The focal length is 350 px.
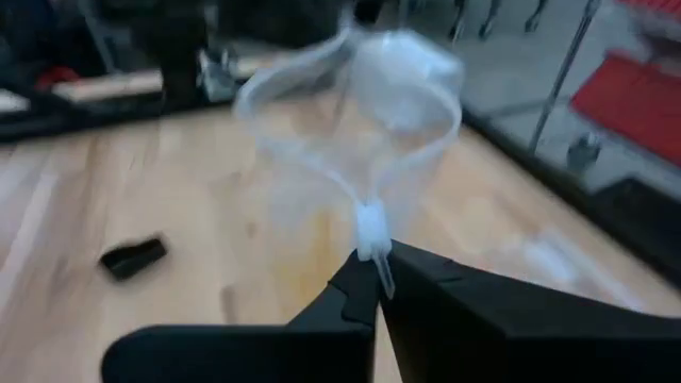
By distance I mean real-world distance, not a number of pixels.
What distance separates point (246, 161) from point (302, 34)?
264mm

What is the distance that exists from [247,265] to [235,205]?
8.4 cm

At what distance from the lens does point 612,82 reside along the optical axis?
3.668 ft

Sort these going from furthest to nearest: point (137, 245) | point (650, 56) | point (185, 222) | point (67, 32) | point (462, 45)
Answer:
1. point (462, 45)
2. point (67, 32)
3. point (650, 56)
4. point (185, 222)
5. point (137, 245)

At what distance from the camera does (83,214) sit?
358 millimetres

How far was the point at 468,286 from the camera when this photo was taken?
65 millimetres

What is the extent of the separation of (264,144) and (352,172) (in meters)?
0.121

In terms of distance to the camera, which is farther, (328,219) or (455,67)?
(455,67)

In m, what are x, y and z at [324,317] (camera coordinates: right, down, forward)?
(-0.003, 0.022, 0.061)

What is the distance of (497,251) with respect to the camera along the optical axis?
1.054 ft

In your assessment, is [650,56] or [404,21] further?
[404,21]

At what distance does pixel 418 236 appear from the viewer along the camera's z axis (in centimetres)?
33.5

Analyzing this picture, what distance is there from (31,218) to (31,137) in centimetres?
18.0

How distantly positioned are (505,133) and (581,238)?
0.166m

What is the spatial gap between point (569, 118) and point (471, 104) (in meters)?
0.904

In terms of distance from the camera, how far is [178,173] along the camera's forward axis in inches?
16.20

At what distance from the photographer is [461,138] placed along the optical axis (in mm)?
470

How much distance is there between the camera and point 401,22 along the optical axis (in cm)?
299.6

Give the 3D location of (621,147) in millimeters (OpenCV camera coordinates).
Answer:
(889, -147, 1086)

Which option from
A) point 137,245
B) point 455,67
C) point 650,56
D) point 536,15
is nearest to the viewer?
point 137,245

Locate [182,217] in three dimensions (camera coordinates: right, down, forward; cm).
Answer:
(-16.5, 2.5, 35.5)

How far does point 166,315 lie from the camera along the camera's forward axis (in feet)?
0.894

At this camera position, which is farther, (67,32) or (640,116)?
(67,32)
